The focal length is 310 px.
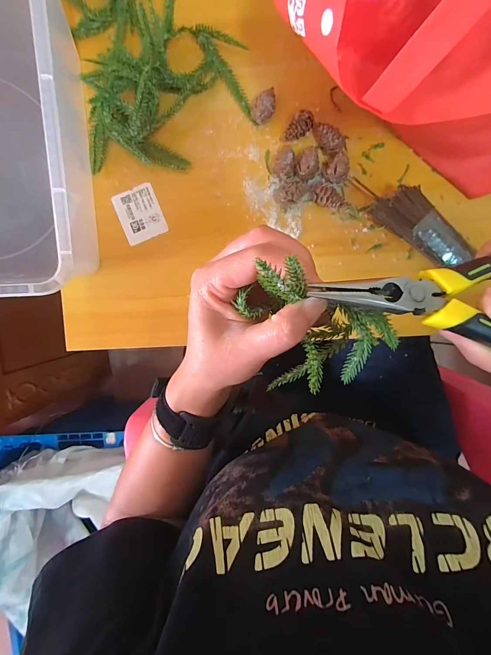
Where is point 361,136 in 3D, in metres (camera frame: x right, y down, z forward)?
(0.124, -0.205, 0.333)

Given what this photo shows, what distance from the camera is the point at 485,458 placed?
1.258ft

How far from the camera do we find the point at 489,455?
376mm

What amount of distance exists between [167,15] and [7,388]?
0.575 m

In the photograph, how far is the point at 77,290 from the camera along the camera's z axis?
35.6cm

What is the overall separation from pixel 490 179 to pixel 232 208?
0.864 feet

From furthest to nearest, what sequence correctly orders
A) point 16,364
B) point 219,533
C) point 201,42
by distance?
point 16,364
point 201,42
point 219,533

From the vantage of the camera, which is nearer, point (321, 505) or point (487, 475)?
point (321, 505)

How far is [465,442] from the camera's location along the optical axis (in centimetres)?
41.8

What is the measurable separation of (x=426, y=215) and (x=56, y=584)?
44.9 cm

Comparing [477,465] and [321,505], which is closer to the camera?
[321,505]

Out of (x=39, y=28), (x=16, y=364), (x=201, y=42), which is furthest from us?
(x=16, y=364)

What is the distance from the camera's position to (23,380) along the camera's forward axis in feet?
1.860

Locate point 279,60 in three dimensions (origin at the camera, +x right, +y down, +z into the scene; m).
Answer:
(0.036, -0.281, 0.327)

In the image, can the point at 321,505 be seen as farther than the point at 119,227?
No

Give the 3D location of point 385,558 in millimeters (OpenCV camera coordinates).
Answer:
(79, 131, 176)

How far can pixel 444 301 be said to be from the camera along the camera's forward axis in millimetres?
162

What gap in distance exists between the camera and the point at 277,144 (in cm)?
33.8

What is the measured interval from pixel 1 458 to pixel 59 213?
656 millimetres

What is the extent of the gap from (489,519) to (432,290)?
0.139 metres

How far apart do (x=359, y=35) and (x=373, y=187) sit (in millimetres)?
145

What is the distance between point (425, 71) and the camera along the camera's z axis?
0.199 metres

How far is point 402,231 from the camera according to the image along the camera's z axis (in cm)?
32.5
